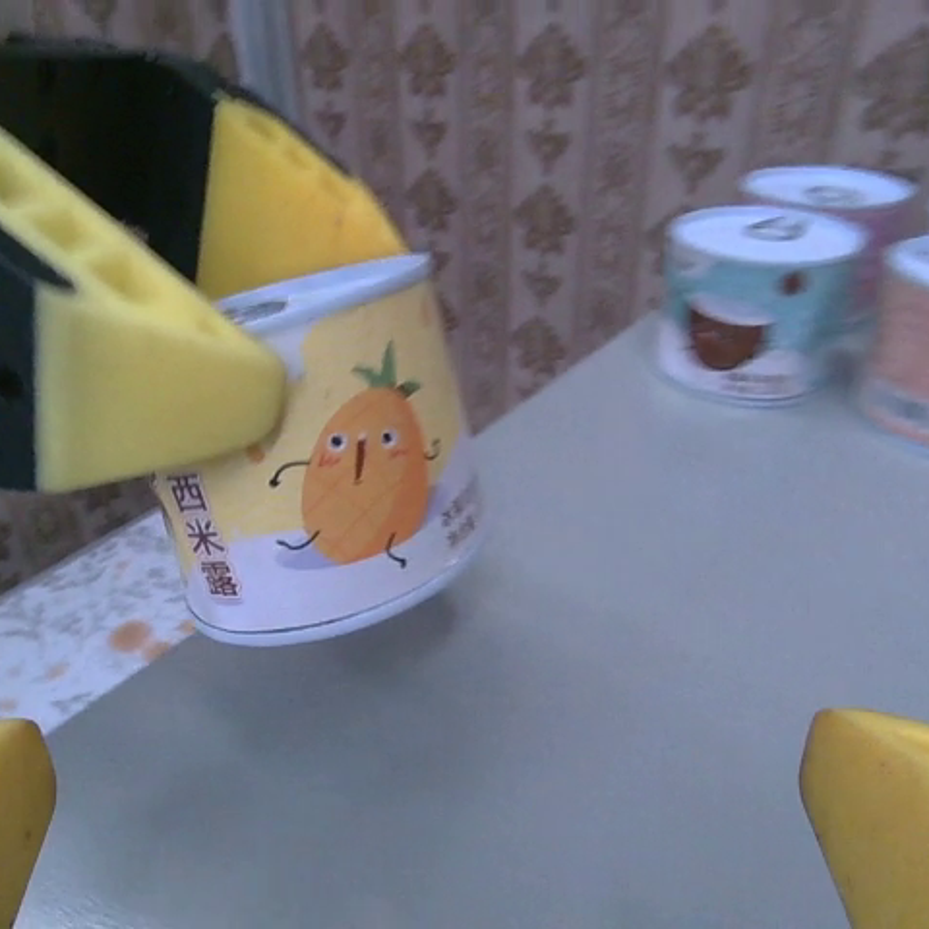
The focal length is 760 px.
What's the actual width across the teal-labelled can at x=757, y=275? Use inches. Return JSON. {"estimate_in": 2.7}
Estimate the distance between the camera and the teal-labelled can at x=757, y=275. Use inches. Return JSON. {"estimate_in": 11.4}
